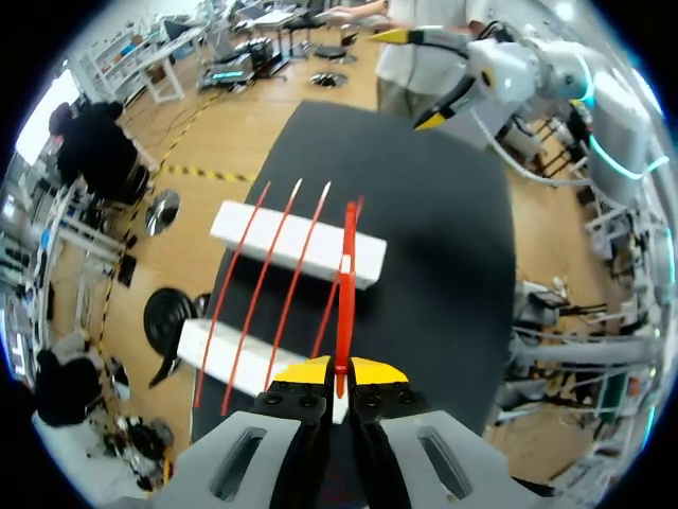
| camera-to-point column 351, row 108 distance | 56 cm |
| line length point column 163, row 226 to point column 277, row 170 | 132 cm |
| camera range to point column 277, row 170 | 48 cm |
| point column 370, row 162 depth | 50 cm |
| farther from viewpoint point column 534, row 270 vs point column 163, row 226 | point column 534, row 270 |
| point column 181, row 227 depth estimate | 121 cm |
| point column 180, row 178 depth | 130 cm |
